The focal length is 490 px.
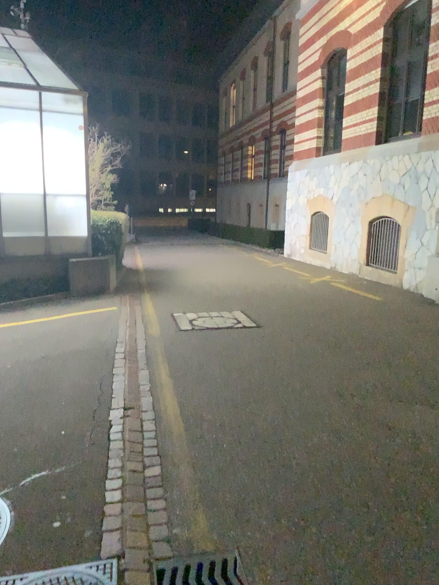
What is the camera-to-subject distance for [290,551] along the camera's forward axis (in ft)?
7.30

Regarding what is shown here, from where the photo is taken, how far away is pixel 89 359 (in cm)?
495

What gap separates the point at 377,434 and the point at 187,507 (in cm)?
148

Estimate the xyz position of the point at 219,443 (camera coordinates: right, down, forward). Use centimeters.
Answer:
(1, 105, 324)

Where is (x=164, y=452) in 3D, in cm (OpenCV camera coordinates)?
(-35, 107, 312)

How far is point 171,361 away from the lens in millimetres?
4875

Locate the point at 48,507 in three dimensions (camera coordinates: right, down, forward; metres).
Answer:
(-0.89, 1.15, 2.53)

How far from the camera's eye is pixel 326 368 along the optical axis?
4676 mm

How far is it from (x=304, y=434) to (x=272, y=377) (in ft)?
3.72

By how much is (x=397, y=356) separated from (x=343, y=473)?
7.80 ft

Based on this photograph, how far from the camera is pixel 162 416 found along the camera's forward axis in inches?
144

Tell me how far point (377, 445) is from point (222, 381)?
1563 millimetres

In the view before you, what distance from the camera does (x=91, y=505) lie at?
255cm

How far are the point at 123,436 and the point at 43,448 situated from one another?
0.52 m

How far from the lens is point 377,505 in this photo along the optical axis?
2.56 m

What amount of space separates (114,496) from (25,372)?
94.9 inches

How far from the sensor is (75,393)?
160 inches

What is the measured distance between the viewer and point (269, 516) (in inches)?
97.4
